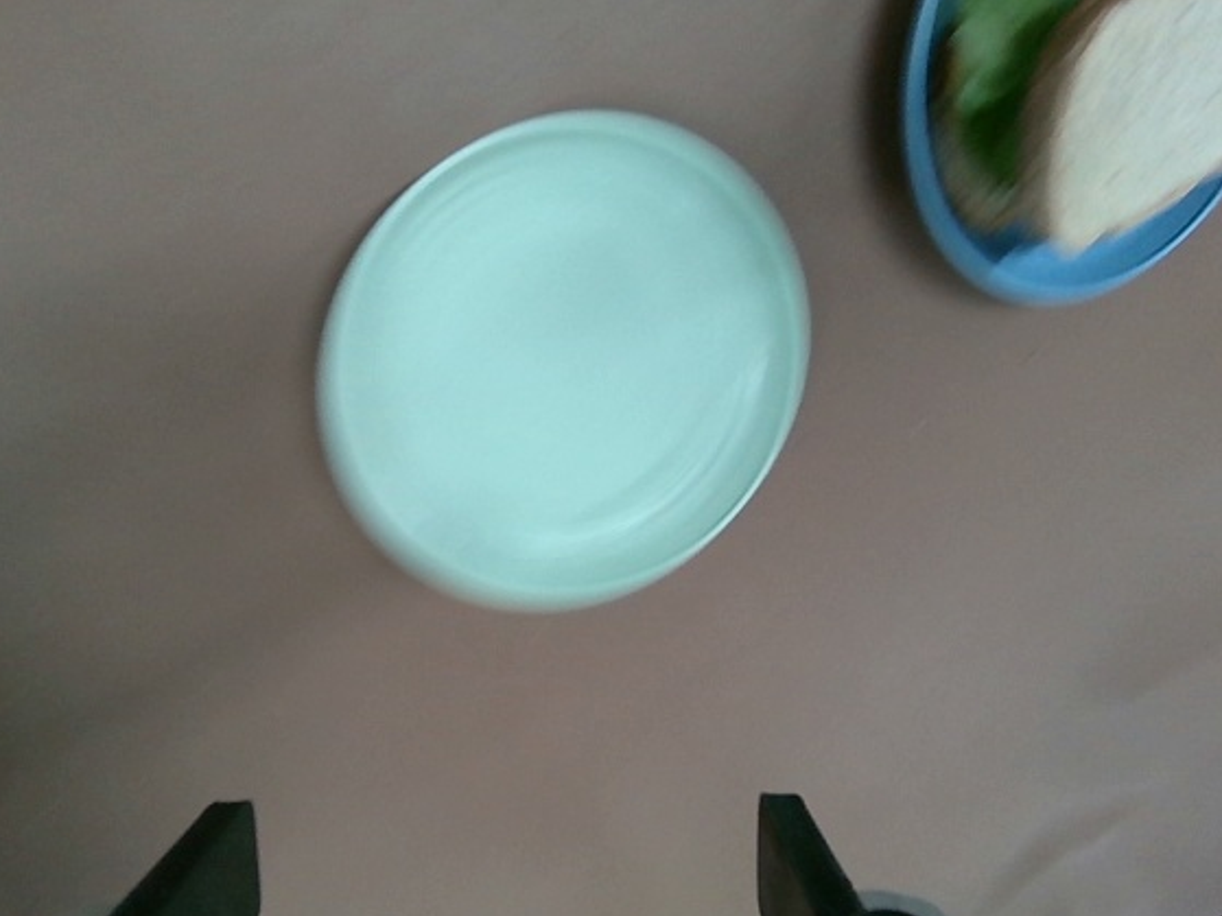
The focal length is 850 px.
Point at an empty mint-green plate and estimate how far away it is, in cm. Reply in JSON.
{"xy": [567, 357], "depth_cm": 35.6}
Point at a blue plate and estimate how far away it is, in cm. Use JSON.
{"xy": [1019, 272], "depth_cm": 39.6}
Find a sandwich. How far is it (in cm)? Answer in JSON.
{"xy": [1144, 101], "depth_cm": 32.7}
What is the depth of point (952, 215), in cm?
37.3
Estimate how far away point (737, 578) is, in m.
0.44
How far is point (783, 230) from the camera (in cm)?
36.8
